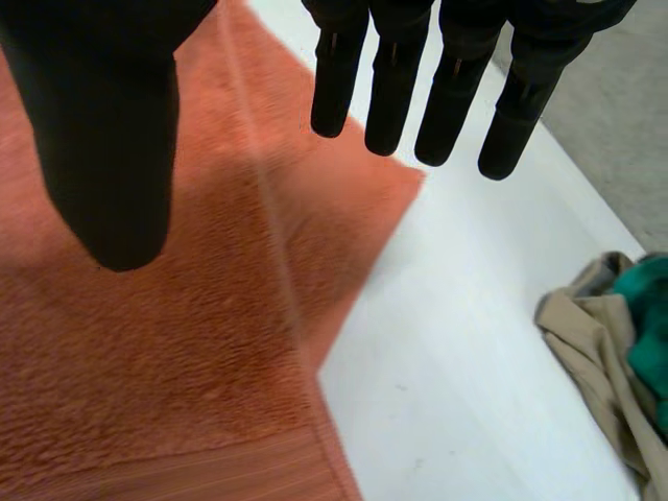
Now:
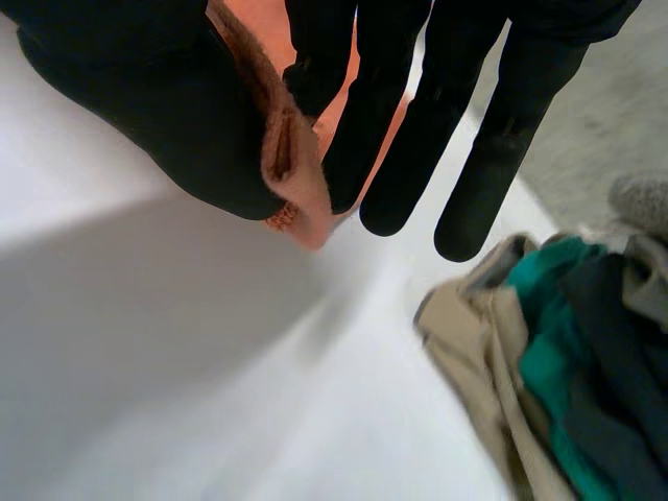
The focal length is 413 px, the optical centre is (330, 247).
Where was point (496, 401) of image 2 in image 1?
[609, 385]
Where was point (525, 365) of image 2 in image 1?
[633, 356]
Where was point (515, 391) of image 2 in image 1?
[625, 376]
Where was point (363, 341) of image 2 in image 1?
[501, 331]
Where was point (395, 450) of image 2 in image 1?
[533, 411]
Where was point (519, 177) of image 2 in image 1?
[602, 200]
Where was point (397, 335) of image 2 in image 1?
[523, 329]
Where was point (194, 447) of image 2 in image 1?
[415, 385]
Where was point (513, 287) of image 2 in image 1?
[619, 294]
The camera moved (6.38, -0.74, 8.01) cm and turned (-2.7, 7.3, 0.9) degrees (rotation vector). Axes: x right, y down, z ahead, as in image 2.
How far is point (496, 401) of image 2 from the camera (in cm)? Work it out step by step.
In image 1: (609, 385)
Lens distortion: small
With the camera's turn undone = (609, 385) rotated by (2.7, -7.3, -0.9) degrees = (537, 351)
Shift in y = 351 − 401 = -50 px
Pixels from centre = 351 − 247 = 104 px
Depth = (focal length × move down − pixels from centre × move ahead) / shift = (413 × (-0.74) − 104 × 8.01) / (-50) = (-305.62 − 833.04) / (-50) = -1138.66 / (-50) = 22.8 cm
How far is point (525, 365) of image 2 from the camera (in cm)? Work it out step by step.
In image 1: (633, 356)
Lens distortion: small
With the camera's turn undone = (633, 356) rotated by (2.7, -7.3, -0.9) degrees = (557, 324)
Shift in y = 324 − 365 = -41 px
Pixels from centre = 324 − 247 = 77 px
Depth = (focal length × move down − pixels from centre × move ahead) / shift = (413 × (-0.74) − 77 × 8.01) / (-41) = (-305.62 − 616.77) / (-41) = -922.39 / (-41) = 22.5 cm
